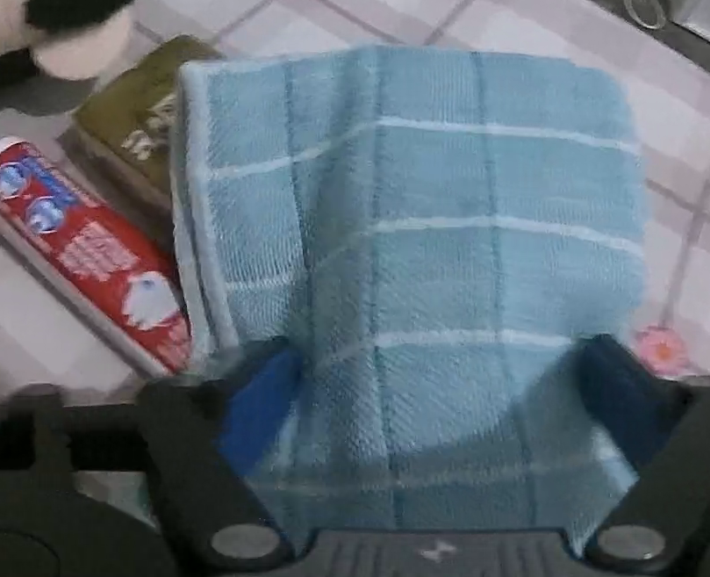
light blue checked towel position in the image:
(419, 206)
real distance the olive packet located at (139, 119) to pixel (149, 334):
6 cm
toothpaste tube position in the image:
(77, 240)
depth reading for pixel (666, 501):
7 cm
